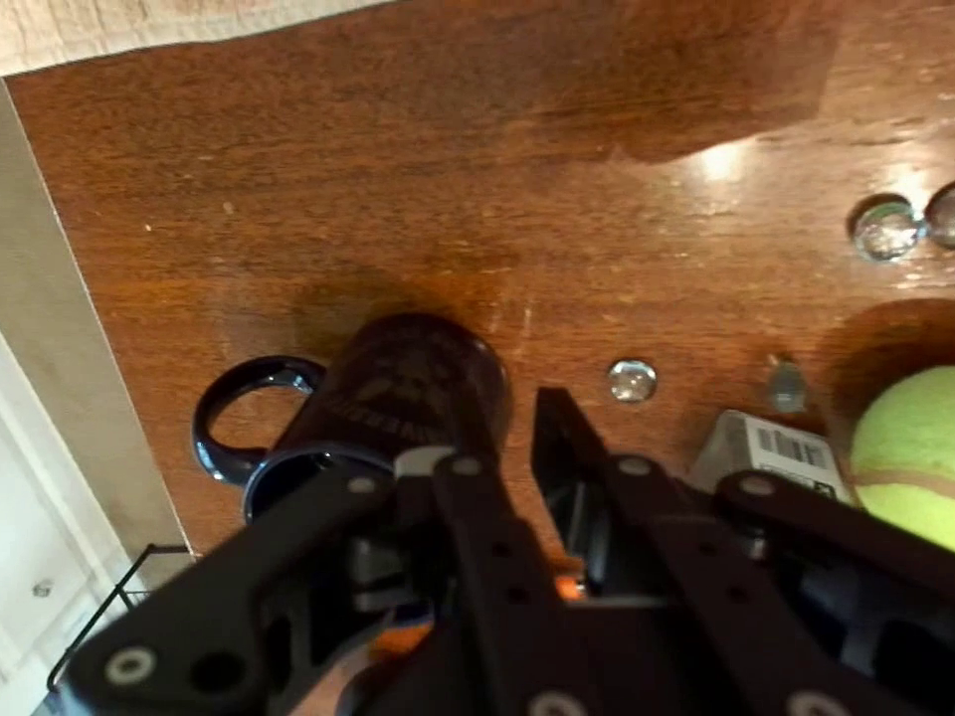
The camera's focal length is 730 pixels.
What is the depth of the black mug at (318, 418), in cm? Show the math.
Actual size ≈ 12.5 cm
Edge pixels: (196, 454), (501, 366)
Size in pixels = sqrt((501 - 196)^2 + (454 - 366)^2) = 317 px
Distance from the camera = focal length * actual size / size in pixels = 730 * 12.5 / 317 = 28.8 cm
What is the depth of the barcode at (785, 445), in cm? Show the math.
Actual size ≈ 2.4 cm
Edge pixels: (758, 436), (824, 458)
Size in pixels = sqrt((824 - 758)^2 + (458 - 436)^2) = 70 px
Distance from the camera = focal length * actual size / size in pixels = 730 * 2.4 / 70 = 25.0 cm
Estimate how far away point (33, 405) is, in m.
1.590
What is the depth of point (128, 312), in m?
0.355
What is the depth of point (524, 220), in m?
0.271
